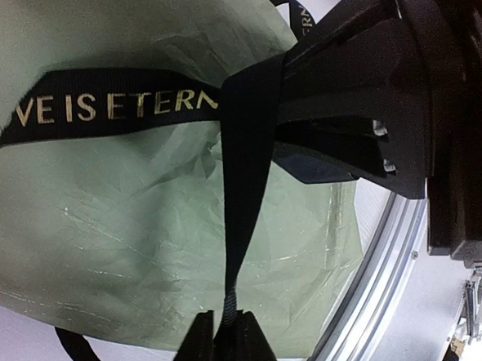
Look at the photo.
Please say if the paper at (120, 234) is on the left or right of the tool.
left
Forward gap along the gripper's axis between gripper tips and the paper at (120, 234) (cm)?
2.6 centimeters
